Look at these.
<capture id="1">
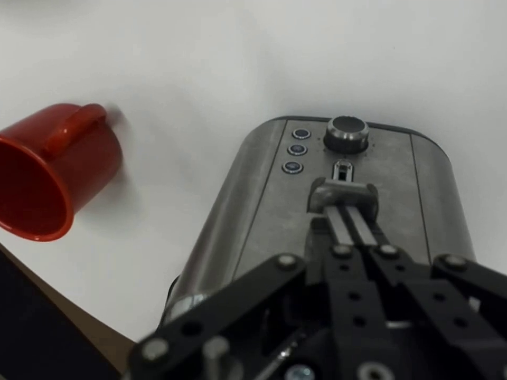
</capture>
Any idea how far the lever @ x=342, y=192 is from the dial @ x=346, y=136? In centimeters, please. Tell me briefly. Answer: Best guess: 6.8 cm.
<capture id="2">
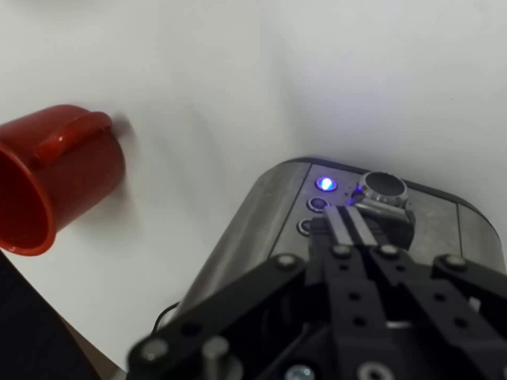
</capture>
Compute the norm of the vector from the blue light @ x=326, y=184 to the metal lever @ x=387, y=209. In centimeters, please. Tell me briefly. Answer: Roughly 4.5 cm in a straight line.
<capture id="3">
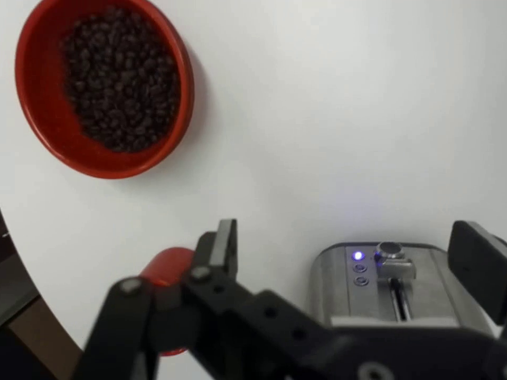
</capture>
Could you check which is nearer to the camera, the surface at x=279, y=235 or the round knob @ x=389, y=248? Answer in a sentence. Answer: That would be the round knob @ x=389, y=248.
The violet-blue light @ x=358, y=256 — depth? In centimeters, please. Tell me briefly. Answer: Depth: 38.6 cm.
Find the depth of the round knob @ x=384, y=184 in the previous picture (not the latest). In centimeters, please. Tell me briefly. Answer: 18.7 cm.
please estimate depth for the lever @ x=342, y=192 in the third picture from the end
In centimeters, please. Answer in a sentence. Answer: I'd estimate 17.1 cm.
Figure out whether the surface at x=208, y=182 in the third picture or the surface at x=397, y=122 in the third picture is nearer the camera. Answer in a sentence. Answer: That would be the surface at x=397, y=122 in the third picture.
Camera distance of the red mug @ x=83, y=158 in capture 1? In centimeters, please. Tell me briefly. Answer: Maybe 30.4 cm.
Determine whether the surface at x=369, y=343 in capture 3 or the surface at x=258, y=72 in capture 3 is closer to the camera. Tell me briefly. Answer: The surface at x=369, y=343 in capture 3.
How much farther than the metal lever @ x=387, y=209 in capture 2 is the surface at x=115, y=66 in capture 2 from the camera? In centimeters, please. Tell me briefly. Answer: Something like 11.2 cm.
